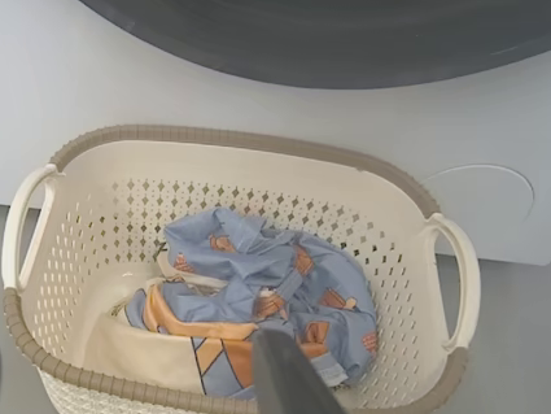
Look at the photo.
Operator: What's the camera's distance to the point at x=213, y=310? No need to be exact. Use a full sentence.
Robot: The camera sees the point at x=213, y=310 at a depth of 432mm.
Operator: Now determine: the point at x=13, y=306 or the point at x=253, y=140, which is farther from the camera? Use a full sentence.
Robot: When the point at x=13, y=306 and the point at x=253, y=140 are compared by camera distance, the farther is the point at x=253, y=140.
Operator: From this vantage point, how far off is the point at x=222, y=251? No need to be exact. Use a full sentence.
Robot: The depth of the point at x=222, y=251 is 469mm.
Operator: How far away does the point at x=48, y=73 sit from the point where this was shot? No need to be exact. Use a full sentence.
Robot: The distance from the camera to the point at x=48, y=73 is 434mm.
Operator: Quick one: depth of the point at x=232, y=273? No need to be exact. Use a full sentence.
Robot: The estimated depth of the point at x=232, y=273 from the camera is 460mm.
